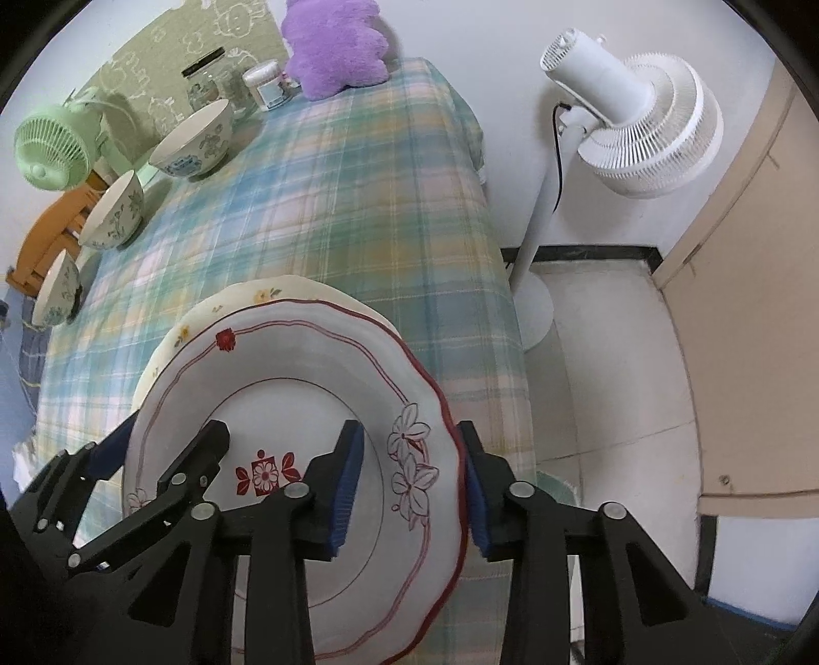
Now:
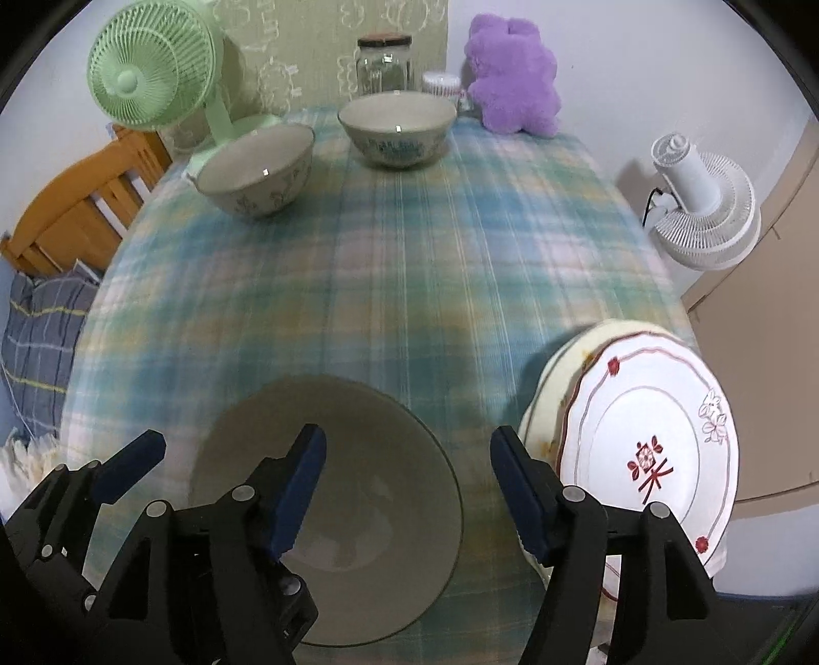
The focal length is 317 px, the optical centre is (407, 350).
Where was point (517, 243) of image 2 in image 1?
[247, 218]
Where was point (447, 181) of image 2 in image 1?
[229, 174]
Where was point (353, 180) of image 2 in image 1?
[175, 196]
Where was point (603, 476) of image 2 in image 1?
hidden
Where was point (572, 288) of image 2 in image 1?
[274, 251]
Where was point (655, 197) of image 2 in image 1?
[563, 115]
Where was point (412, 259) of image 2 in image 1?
[171, 260]
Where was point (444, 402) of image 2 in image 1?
hidden
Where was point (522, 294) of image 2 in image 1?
[221, 272]
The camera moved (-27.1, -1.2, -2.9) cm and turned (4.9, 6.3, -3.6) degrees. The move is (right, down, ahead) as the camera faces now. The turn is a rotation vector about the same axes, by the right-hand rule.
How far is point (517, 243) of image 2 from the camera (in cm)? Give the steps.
In image 1: (247, 218)
Lens distortion: too large to triangulate
Estimated depth ≈ 26.9 cm
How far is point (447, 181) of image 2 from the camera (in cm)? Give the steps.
In image 1: (229, 174)
Lens distortion: too large to triangulate
Estimated depth ≈ 30.8 cm
